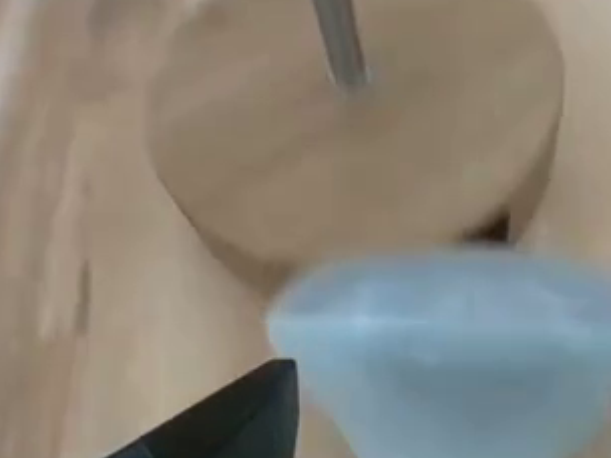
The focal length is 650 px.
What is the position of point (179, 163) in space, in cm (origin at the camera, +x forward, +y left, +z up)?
(21.7, 3.9, 2.1)

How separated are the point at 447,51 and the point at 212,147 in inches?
3.28

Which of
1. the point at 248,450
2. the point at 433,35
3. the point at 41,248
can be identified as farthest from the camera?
the point at 41,248

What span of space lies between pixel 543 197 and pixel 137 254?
146 millimetres

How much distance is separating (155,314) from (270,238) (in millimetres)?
59

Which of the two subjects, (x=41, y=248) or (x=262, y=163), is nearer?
(x=262, y=163)

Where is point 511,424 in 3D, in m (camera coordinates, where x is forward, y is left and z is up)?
(0.156, -0.052, -0.050)

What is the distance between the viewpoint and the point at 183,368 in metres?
0.22

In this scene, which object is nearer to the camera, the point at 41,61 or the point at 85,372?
the point at 85,372

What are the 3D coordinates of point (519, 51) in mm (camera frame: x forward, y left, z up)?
(211, -71, 59)

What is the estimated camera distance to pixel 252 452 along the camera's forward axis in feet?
0.26

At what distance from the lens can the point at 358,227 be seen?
191 millimetres

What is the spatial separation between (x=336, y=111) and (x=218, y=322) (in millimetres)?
80

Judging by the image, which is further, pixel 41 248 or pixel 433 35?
pixel 41 248

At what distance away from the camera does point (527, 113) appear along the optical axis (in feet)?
0.65

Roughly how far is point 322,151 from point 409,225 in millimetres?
39

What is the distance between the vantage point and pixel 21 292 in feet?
0.81

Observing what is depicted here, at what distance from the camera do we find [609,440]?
177 millimetres

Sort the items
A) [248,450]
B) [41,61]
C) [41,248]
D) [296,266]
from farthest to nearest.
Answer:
1. [41,61]
2. [41,248]
3. [296,266]
4. [248,450]

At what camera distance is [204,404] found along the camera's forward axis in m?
0.09

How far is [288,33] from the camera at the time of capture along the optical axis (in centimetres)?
23.3

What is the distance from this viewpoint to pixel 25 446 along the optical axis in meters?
0.22

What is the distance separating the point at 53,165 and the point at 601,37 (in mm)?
221
